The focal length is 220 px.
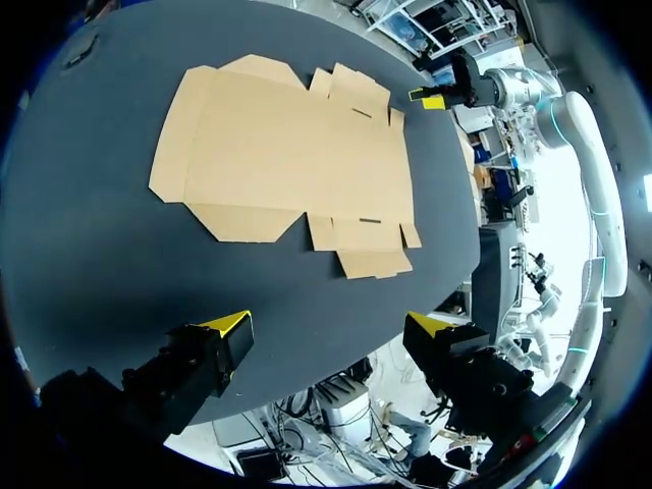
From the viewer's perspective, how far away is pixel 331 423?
798mm

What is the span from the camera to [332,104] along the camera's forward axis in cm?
28.6

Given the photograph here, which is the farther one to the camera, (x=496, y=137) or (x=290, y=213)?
(x=496, y=137)

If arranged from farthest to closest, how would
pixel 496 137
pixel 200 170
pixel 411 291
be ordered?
1. pixel 496 137
2. pixel 411 291
3. pixel 200 170

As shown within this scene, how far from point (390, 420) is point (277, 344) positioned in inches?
75.04

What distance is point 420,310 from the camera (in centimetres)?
37.7

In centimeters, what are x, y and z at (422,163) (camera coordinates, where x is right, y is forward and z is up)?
(20.7, 42.0, 16.8)

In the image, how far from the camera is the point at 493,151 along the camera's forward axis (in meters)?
2.879

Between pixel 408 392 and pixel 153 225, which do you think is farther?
pixel 408 392

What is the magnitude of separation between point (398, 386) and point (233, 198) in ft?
6.642

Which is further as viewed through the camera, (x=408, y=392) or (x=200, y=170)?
(x=408, y=392)

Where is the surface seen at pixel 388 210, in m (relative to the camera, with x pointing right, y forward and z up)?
(0.097, 0.335, 0.047)

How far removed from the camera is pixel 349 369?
106.0 centimetres

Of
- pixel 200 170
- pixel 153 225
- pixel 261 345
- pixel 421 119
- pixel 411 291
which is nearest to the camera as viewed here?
pixel 153 225

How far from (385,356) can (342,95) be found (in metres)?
1.633

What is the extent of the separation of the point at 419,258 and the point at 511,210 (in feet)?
12.053

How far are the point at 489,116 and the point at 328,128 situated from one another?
153.45 inches

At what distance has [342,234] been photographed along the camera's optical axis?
0.912ft

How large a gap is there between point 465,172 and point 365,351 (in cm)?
65.6

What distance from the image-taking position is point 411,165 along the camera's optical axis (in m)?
0.391

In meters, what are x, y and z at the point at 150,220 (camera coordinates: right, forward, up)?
(-0.169, 0.153, 0.018)

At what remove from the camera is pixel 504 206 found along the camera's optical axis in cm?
268.4

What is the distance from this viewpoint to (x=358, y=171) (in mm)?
303
